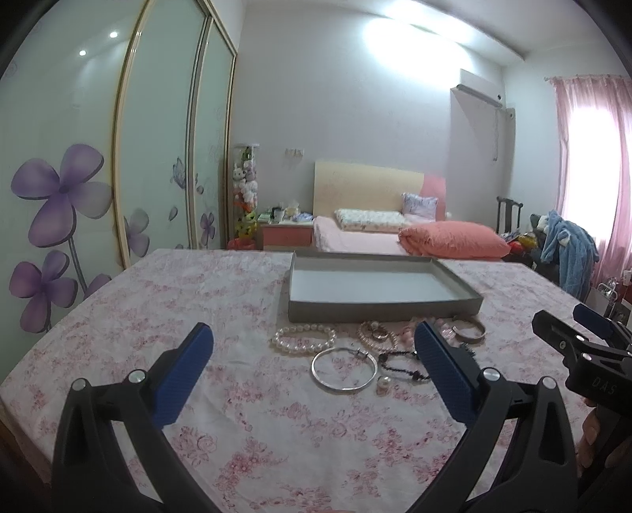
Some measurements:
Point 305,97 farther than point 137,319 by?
That's about 1.79 m.
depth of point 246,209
The camera is 2.23 m from point 246,209.
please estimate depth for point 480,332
Estimated at 0.30 m.
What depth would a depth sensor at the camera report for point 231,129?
Looks like 2.12 m.
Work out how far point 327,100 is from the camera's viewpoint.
It's about 2.10 m away.
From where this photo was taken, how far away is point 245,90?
About 1.99 m.
